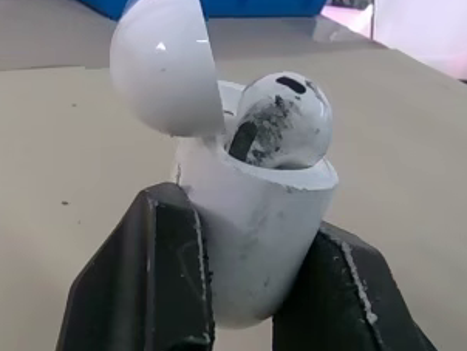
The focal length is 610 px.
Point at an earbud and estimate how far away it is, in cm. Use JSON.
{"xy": [285, 113], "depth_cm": 7.9}
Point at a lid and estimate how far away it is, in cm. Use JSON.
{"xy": [161, 64], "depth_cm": 7.5}
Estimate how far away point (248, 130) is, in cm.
8.0
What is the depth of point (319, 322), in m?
0.072
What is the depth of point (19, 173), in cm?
25.6
